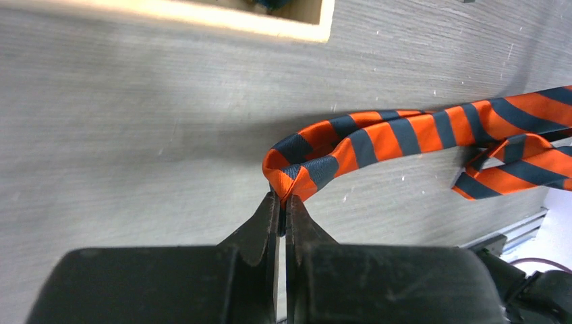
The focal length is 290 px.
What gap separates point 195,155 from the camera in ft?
0.564

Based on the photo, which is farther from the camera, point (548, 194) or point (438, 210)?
point (548, 194)

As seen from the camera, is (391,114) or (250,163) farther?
(391,114)

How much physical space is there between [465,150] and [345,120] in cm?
21.3

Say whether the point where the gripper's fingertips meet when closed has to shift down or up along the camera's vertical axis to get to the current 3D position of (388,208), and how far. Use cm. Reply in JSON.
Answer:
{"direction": "down", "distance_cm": 2.8}

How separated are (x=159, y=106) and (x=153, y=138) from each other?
0.056 feet

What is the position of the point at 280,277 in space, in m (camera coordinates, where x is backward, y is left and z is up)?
(-0.119, 0.002, -0.047)

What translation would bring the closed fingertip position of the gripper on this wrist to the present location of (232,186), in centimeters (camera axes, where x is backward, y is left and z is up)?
(-4.3, 3.3, 0.3)

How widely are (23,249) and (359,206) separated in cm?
23.8

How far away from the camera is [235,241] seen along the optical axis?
0.273ft

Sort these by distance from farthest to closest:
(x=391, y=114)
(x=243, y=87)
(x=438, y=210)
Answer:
(x=438, y=210)
(x=391, y=114)
(x=243, y=87)

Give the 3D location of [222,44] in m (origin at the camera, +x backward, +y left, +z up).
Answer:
(-0.157, 0.034, 0.065)

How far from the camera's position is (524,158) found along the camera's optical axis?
0.329m

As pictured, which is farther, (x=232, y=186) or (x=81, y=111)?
(x=232, y=186)

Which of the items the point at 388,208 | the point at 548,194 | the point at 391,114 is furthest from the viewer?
the point at 548,194

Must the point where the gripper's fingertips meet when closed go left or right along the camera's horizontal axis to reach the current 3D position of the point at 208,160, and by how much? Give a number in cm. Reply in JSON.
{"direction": "left", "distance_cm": 4.5}

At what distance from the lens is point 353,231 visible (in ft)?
0.928

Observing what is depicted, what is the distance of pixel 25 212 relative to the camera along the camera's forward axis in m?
0.137

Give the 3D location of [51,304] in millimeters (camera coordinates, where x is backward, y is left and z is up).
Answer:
(-30, 25, -15)

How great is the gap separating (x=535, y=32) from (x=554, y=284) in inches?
12.67

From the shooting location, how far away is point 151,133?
0.155 m

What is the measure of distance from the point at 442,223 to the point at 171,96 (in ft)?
1.216

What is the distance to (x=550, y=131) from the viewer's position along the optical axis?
1.060 ft

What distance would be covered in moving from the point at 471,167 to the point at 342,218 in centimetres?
19.8

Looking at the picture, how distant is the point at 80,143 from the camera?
0.139m

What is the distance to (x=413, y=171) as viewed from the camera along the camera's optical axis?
0.302 metres

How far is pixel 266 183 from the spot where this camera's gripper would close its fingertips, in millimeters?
59
